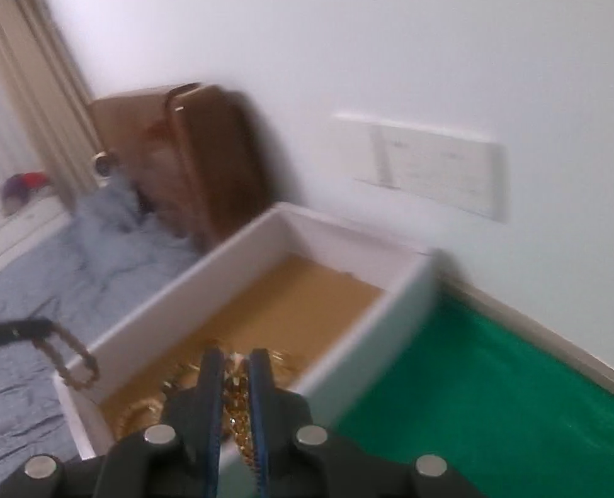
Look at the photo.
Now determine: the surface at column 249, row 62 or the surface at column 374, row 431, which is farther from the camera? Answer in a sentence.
Of the surface at column 249, row 62 and the surface at column 374, row 431, the one with the larger depth is the surface at column 249, row 62.
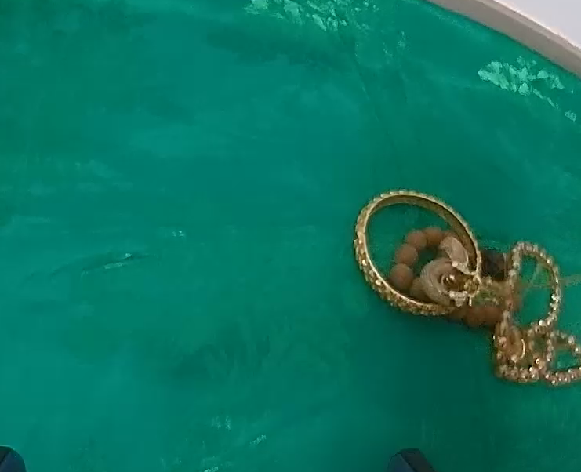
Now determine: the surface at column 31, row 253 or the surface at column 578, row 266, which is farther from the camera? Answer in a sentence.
Of the surface at column 31, row 253 and the surface at column 578, row 266, the one with the larger depth is the surface at column 578, row 266.
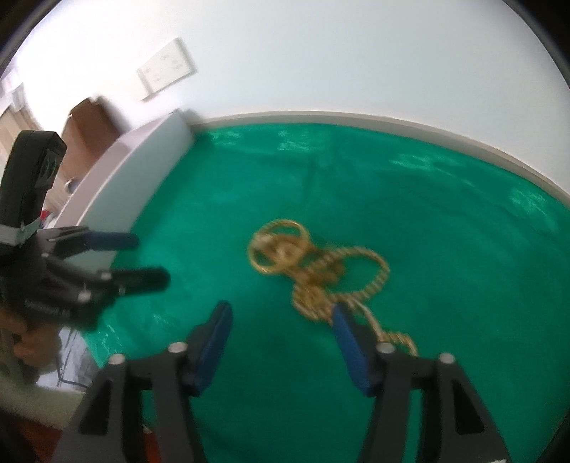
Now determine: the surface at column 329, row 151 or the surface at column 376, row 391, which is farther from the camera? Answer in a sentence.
Of the surface at column 329, row 151 and the surface at column 376, row 391, the one with the larger depth is the surface at column 329, row 151.
